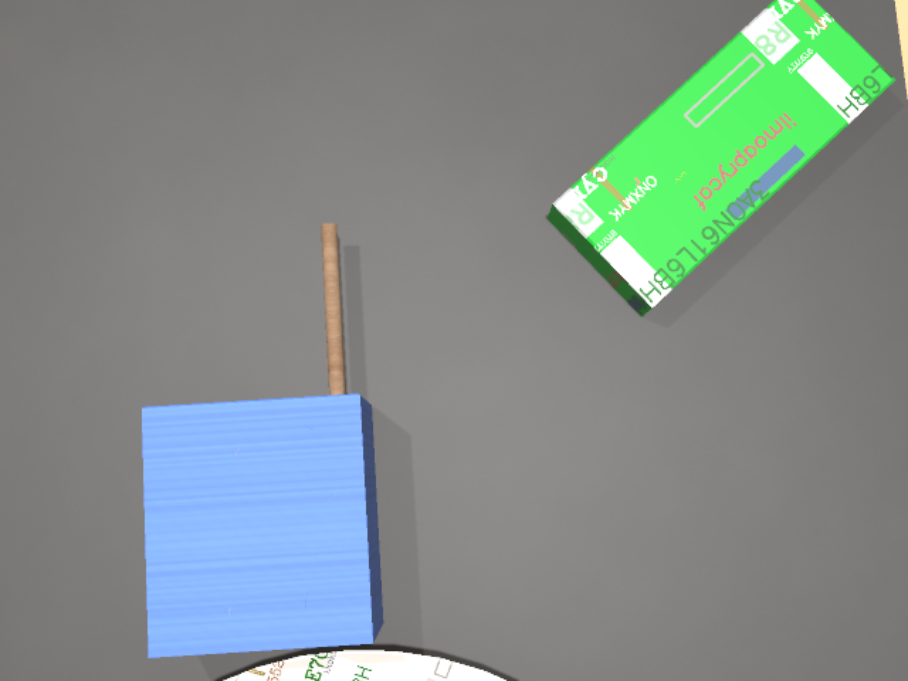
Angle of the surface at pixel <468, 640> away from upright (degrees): 90
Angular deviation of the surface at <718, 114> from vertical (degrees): 90
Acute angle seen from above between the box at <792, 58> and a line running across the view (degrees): 43
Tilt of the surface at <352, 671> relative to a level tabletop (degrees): 26
